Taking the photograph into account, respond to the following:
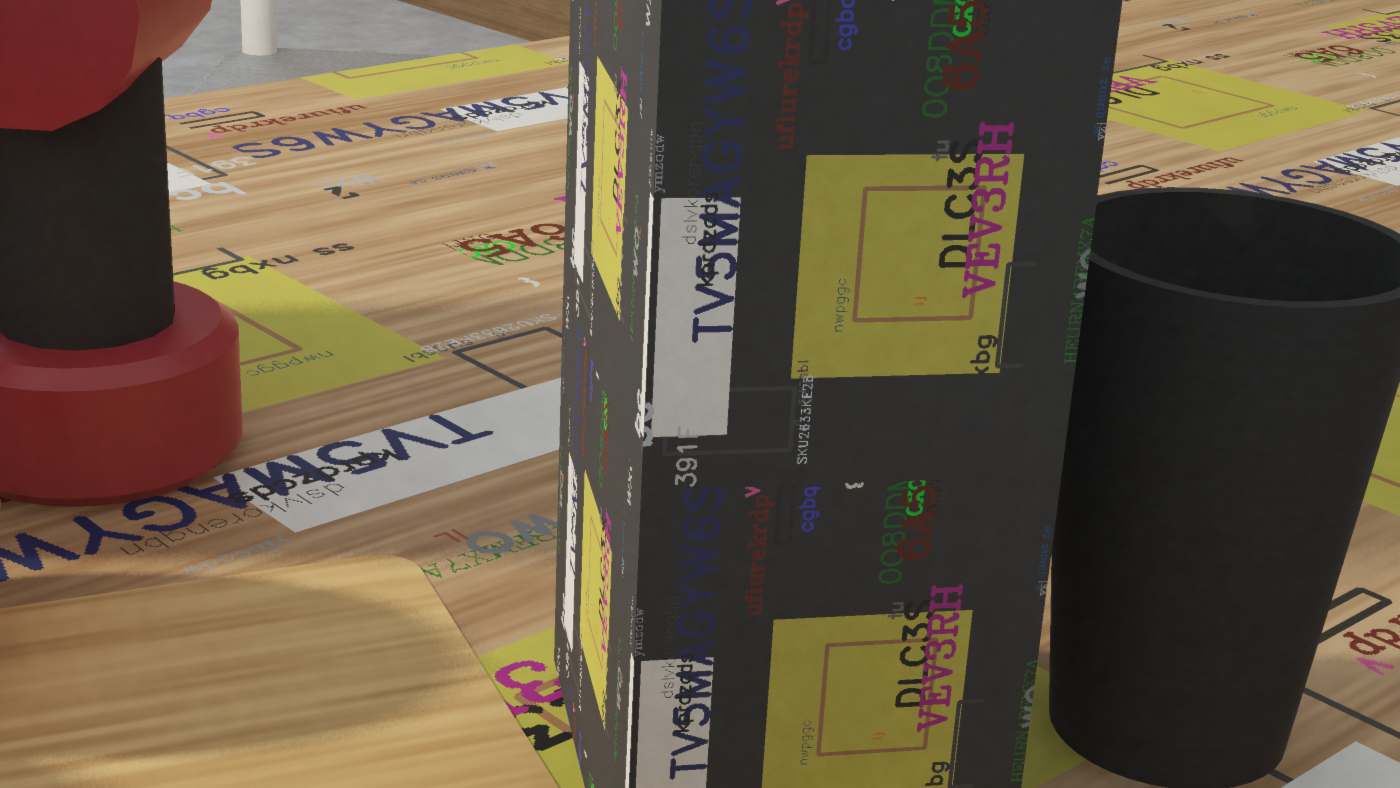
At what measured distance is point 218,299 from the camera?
2.026 feet

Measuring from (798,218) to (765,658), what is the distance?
73mm

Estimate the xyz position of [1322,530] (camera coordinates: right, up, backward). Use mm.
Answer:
(113, -25, -378)

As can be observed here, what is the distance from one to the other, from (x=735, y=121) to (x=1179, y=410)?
0.372ft

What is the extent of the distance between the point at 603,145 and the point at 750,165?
51 millimetres

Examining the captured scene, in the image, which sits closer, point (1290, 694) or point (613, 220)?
point (613, 220)

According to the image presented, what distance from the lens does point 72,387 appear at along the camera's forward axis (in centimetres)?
47.4

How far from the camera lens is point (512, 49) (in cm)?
91.7

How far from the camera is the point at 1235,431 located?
36.4cm

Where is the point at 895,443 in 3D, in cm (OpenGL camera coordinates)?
(3.0, -0.8, -32.1)

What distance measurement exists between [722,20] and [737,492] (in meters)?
0.073

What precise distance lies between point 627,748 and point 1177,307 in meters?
0.120

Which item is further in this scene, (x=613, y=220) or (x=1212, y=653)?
(x=1212, y=653)

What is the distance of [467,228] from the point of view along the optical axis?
0.689m

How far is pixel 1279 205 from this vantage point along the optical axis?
16.08 inches

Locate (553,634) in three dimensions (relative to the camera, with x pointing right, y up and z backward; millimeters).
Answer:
(-31, -51, -444)

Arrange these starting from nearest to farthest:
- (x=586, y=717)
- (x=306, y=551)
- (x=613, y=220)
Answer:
(x=613, y=220)
(x=586, y=717)
(x=306, y=551)

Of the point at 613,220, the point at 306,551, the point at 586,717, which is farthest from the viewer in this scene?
the point at 306,551

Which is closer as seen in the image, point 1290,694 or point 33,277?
point 1290,694

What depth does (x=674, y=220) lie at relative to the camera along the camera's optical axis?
0.983 ft

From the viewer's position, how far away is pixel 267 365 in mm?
573

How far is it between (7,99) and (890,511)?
9.27 inches

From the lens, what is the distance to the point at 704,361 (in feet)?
1.015
